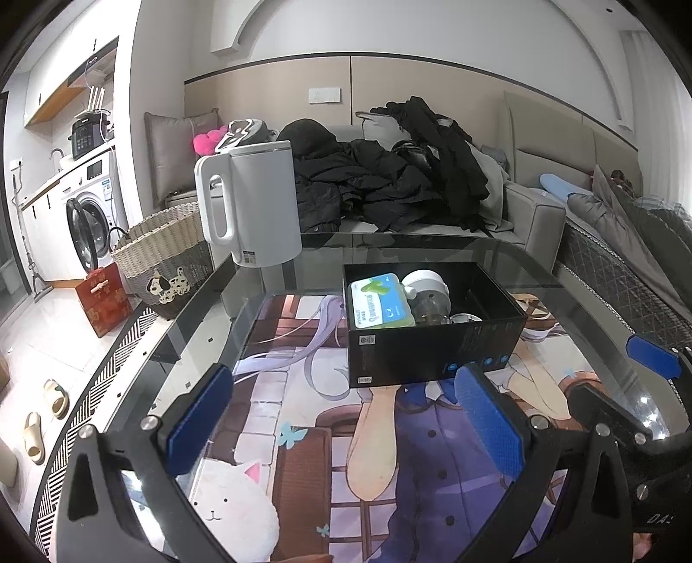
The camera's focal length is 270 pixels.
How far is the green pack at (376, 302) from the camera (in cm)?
24.5
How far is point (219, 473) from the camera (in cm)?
15.5
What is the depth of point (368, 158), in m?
0.973
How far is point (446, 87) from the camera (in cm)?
108.9
